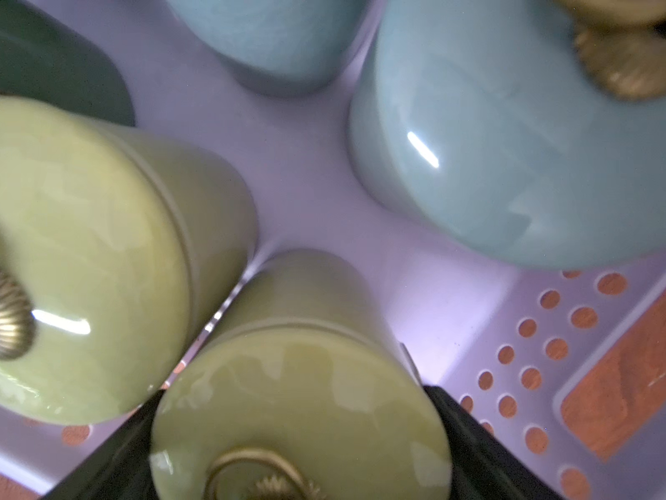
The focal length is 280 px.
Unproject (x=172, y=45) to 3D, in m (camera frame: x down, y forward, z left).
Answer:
(-0.089, 0.121, 0.075)

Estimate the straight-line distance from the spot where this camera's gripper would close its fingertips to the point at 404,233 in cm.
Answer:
8.8

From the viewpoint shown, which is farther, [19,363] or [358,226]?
[358,226]

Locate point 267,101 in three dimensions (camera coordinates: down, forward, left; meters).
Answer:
(-0.065, 0.128, 0.032)

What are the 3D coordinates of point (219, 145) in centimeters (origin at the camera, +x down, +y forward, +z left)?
(-4.8, 13.1, 5.6)

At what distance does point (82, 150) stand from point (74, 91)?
3.13 inches

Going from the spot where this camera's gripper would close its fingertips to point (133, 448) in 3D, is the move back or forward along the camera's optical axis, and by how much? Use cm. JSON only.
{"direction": "back", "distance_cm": 3.0}

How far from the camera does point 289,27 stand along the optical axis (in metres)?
0.07

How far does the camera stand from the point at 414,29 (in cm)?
5.2

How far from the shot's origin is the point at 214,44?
8.0 cm

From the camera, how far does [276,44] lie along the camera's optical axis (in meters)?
0.07

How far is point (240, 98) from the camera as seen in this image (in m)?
0.13

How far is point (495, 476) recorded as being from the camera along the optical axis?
0.238ft

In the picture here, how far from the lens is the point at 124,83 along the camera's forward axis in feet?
0.40

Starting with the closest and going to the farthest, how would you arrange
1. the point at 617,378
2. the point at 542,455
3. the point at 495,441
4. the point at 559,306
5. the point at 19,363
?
1. the point at 19,363
2. the point at 495,441
3. the point at 542,455
4. the point at 559,306
5. the point at 617,378

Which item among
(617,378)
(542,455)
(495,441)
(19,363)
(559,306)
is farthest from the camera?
(617,378)

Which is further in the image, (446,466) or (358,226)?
(358,226)

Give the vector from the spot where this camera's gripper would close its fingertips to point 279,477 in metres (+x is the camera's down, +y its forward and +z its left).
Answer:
(-0.006, -0.039, 0.000)

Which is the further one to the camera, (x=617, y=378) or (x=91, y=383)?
(x=617, y=378)

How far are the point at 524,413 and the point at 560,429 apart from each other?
0.01m

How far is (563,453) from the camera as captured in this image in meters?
0.11

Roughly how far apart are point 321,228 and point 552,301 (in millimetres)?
108

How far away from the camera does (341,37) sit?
0.279 ft

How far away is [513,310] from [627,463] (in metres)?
0.07

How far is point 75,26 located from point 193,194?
0.421 feet

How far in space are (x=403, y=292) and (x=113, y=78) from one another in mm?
169

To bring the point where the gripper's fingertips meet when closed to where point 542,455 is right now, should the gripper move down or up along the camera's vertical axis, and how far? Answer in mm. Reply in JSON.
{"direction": "down", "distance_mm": 21}
